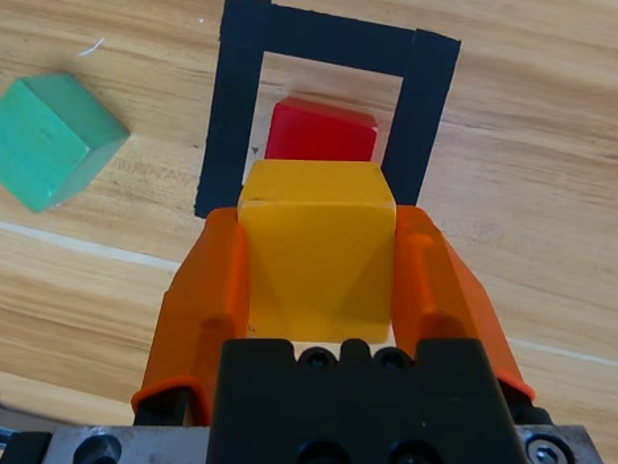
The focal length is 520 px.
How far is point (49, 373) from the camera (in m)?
0.289
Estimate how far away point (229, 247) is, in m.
0.124
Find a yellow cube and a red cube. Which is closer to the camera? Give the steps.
Yellow cube: at (314, 250), depth ≈ 13.4 cm
Red cube: at (322, 131), depth ≈ 19.3 cm
Depths: 13.4 < 19.3
Closer: yellow cube
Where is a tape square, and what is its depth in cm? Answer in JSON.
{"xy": [229, 109], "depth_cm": 23.7}
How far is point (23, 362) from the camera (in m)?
0.289
